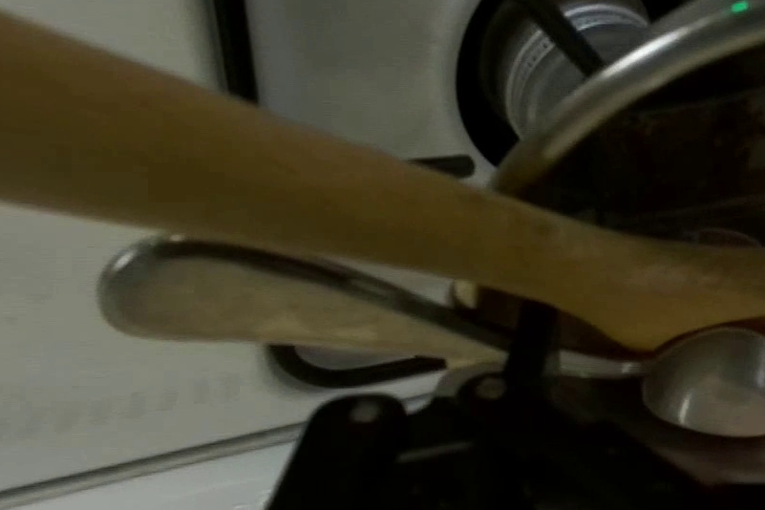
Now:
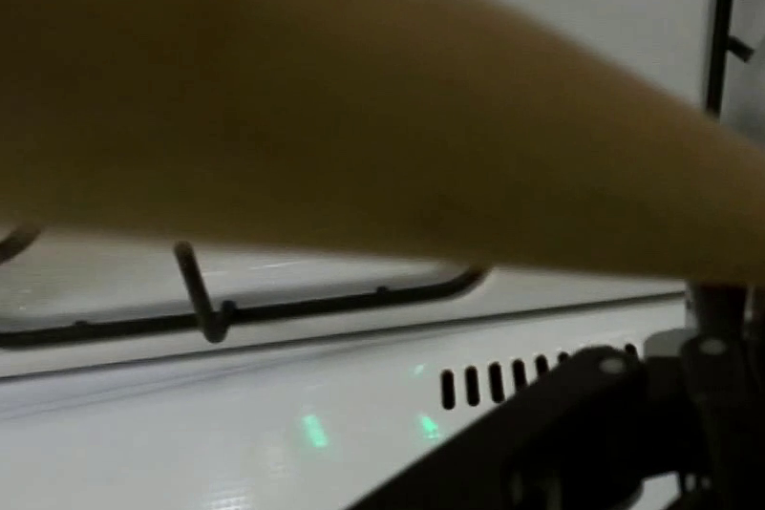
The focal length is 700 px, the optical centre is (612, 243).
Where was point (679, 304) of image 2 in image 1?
[260, 450]
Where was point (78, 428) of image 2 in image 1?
out of view
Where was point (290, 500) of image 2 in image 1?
out of view
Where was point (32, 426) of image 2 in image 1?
out of view
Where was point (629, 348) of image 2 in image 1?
out of view
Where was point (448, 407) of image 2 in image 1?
out of view
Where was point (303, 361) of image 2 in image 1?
out of view
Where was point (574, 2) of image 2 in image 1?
out of view
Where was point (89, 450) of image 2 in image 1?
out of view
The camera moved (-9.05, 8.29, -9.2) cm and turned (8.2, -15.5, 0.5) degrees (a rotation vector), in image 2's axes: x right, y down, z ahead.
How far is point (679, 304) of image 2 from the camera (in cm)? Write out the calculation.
In image 1: (260, 450)
Lens distortion: small
Corrected for the turn = (260, 450) rotated by (-8.2, 15.5, -0.5) degrees = (464, 542)
Disparity in y = 542 − 304 = 238 px
Pixels from centre = 542 − 243 = 299 px
Depth = (focal length × move down − pixels from centre × move ahead) / disparity = (700 × 8.29 − 299 × (-9.2)) / 238 = (5803 − (-2750.8)) / 238 = 8553.8 / 238 = 35.9 cm
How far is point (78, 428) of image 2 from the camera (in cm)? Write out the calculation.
In image 1: out of view, so can't triangulate
Estimated depth ≈ 29.2 cm
